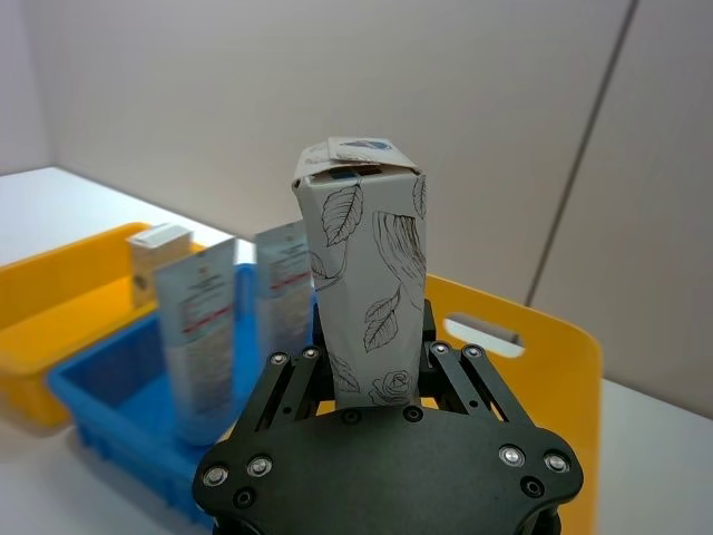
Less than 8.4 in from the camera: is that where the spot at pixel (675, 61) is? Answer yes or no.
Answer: No
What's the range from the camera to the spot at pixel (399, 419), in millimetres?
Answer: 121 mm
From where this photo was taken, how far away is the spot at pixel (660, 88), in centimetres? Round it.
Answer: 40 cm
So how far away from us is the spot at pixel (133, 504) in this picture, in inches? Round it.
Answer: 13 in
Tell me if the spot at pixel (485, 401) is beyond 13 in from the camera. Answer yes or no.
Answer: No
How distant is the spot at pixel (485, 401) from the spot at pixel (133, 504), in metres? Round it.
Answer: 0.31 m
